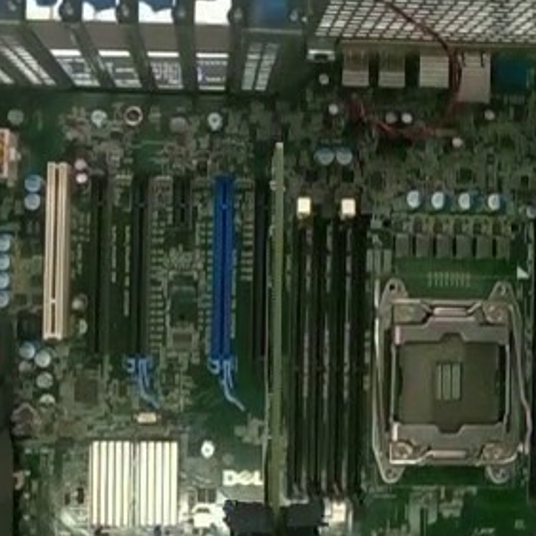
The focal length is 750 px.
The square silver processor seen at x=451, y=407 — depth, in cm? 37.7 cm
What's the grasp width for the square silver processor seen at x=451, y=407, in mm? 77 mm
